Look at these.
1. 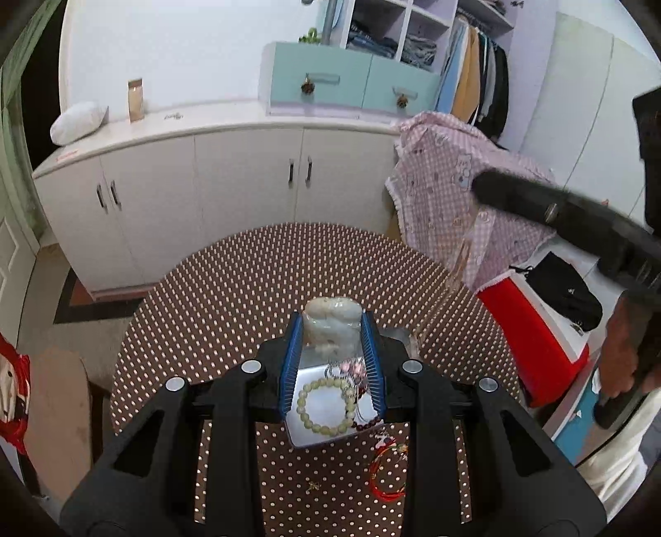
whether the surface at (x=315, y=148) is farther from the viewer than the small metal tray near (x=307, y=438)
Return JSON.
{"result": true}
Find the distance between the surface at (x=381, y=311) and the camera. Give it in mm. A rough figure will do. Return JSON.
{"result_mm": 347}
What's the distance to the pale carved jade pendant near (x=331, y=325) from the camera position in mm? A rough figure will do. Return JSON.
{"result_mm": 119}
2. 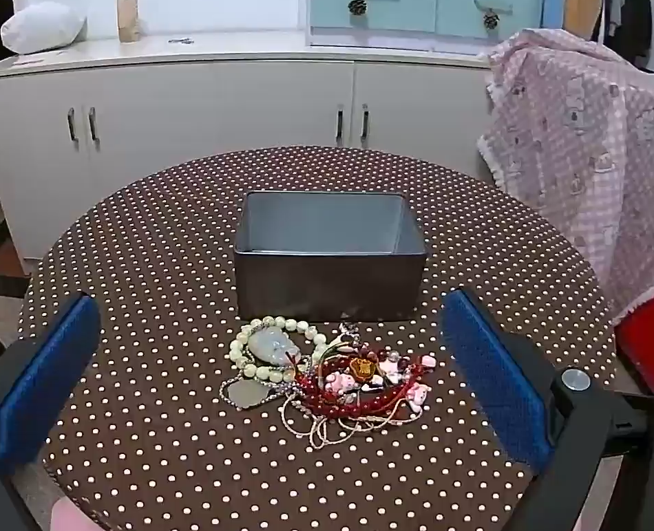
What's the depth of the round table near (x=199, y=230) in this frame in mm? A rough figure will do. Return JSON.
{"result_mm": 424}
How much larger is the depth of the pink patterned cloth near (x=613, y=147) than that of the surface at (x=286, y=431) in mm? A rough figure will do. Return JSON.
{"result_mm": 451}
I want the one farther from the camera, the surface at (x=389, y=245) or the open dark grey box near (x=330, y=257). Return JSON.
{"result": "surface at (x=389, y=245)"}
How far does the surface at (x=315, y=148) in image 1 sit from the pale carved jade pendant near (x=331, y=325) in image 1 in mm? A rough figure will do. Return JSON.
{"result_mm": 852}
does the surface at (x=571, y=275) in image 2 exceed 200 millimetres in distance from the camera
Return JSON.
{"result": true}
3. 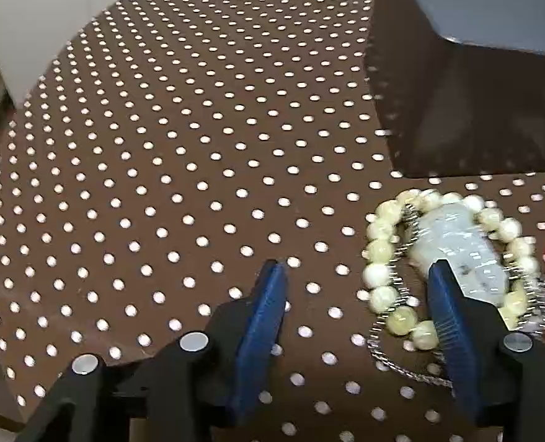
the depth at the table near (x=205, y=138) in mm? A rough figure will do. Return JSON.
{"result_mm": 168}
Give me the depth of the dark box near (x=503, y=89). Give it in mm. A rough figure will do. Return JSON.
{"result_mm": 112}
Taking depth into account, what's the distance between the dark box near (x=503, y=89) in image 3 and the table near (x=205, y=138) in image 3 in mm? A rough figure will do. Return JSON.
{"result_mm": 125}
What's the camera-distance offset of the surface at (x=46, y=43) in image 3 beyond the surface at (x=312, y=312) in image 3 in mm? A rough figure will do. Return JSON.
{"result_mm": 751}
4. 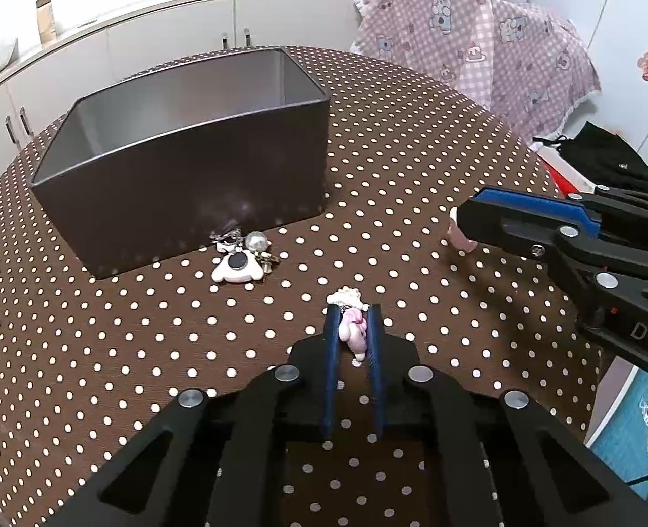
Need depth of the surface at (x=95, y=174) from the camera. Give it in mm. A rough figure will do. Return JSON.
{"result_mm": 95}
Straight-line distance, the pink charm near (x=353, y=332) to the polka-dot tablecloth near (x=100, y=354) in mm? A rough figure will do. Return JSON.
{"result_mm": 118}
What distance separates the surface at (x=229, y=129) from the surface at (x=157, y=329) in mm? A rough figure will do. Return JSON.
{"result_mm": 91}
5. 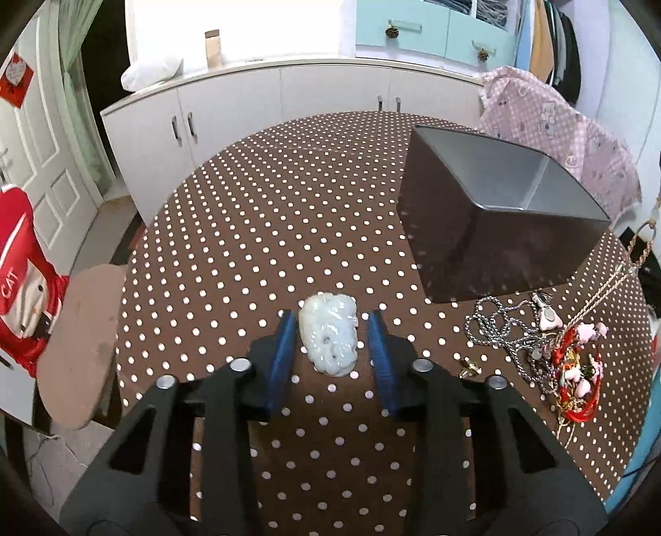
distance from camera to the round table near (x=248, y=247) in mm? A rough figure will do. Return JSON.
{"result_mm": 159}
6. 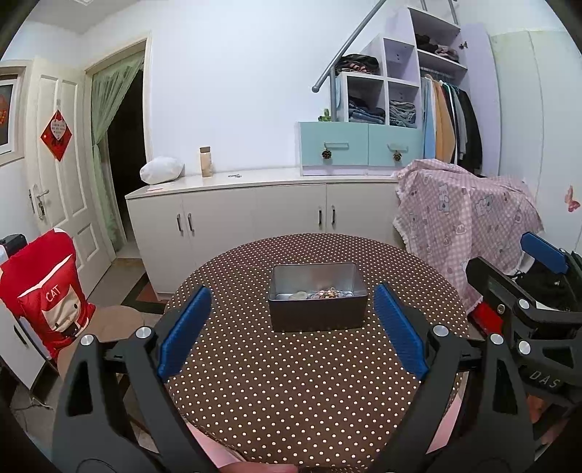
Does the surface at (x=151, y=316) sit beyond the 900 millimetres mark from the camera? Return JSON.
{"result": true}
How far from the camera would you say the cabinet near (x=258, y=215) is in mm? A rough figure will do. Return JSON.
{"result_mm": 1117}
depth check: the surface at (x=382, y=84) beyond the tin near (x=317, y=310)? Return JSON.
{"result": true}
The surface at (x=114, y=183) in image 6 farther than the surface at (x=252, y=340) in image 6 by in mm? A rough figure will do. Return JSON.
{"result_mm": 1512}
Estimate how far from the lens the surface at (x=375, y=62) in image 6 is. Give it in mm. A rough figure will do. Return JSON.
{"result_mm": 945}
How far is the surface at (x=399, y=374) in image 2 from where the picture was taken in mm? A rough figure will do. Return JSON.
{"result_mm": 285}
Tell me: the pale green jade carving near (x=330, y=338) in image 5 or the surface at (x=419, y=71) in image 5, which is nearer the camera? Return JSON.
{"result": "pale green jade carving near (x=330, y=338) in image 5"}
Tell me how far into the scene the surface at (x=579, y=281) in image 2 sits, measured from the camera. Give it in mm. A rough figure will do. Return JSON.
{"result_mm": 374}
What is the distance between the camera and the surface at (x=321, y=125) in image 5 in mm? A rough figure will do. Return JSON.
{"result_mm": 313}
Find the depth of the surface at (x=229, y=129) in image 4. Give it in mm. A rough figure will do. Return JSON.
{"result_mm": 108}
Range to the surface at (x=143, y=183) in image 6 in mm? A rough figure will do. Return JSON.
{"result_mm": 1796}
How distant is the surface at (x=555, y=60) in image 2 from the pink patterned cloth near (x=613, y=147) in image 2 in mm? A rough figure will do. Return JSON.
{"result_mm": 298}
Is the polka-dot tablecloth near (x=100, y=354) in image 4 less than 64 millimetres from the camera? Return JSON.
{"result": false}
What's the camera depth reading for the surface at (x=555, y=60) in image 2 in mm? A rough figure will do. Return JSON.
{"result_mm": 849}
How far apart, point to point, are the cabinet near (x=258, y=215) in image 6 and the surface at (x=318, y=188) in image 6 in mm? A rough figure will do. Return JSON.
{"result_mm": 327}
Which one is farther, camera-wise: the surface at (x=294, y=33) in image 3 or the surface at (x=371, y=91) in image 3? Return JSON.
{"result": "surface at (x=294, y=33) in image 3"}
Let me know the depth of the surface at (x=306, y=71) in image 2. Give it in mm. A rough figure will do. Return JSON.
{"result_mm": 985}
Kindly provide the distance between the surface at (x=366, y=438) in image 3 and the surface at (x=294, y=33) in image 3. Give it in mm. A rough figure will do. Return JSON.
{"result_mm": 215}
